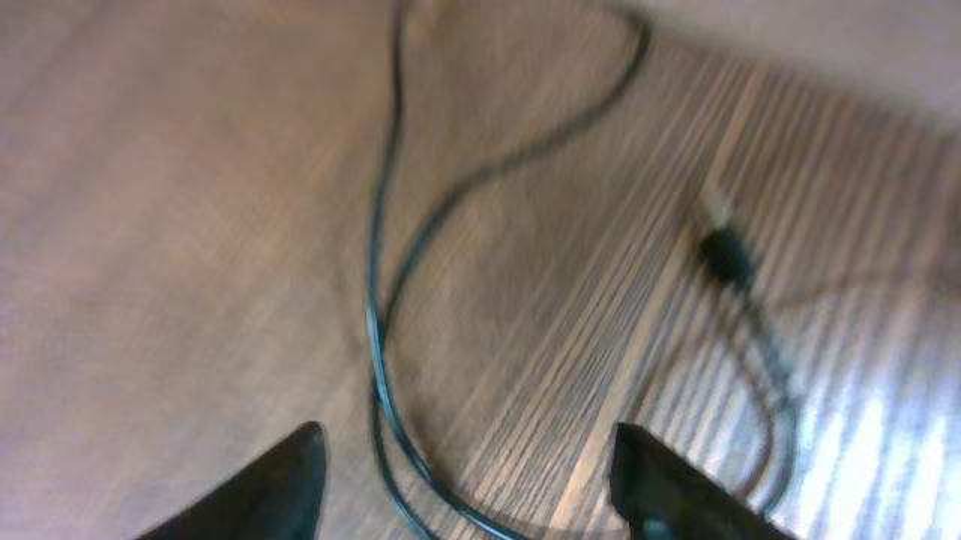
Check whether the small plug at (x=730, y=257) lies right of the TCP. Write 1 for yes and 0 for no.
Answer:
1
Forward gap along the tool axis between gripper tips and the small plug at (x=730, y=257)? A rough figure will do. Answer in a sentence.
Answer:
The axial distance from the jaws to the small plug at (x=730, y=257) is 7 centimetres.
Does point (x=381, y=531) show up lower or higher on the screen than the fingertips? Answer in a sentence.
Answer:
In the picture, point (x=381, y=531) appears lower than the fingertips.
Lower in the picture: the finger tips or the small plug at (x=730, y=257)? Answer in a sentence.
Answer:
The finger tips are lower in the picture.
